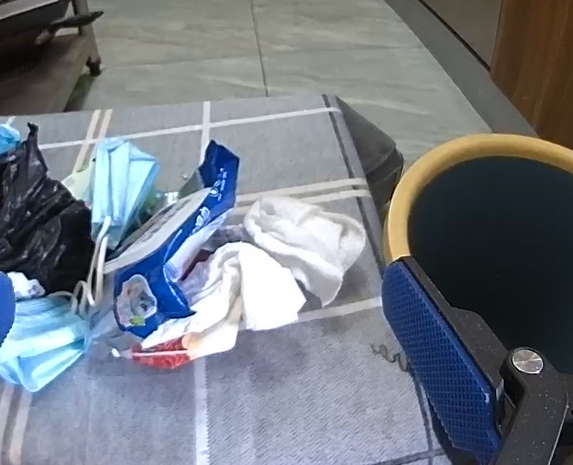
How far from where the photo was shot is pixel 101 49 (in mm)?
1117

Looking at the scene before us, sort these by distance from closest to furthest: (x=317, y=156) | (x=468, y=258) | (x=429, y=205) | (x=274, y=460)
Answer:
(x=274, y=460), (x=429, y=205), (x=317, y=156), (x=468, y=258)

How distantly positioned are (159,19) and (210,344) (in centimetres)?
126.6

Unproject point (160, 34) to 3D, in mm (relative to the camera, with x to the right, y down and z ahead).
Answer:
(-349, -558, 1180)

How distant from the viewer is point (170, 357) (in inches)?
10.59

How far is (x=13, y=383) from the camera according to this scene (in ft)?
0.861

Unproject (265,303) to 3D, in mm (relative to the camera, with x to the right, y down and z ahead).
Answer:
(-11, 42, 268)

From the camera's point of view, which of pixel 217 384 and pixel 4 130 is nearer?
pixel 217 384

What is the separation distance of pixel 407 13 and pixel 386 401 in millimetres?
1181

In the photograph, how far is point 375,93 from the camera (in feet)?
3.111

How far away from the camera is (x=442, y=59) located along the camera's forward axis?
1.017 meters

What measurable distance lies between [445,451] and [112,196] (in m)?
0.289

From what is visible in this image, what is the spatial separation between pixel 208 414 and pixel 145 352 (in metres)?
0.055

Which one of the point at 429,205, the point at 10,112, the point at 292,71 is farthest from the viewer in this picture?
the point at 292,71

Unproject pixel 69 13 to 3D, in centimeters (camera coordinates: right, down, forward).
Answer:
(-50.2, -50.6, 89.7)

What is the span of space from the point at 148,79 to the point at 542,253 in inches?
35.71

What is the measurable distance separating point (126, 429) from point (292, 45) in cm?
104.7

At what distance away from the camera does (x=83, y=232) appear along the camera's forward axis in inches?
12.08

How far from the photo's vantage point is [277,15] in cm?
125.8

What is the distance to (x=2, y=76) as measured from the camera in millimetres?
805

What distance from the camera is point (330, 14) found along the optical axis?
1.251 meters

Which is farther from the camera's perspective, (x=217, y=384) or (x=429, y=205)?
(x=429, y=205)

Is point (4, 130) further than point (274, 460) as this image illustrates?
Yes
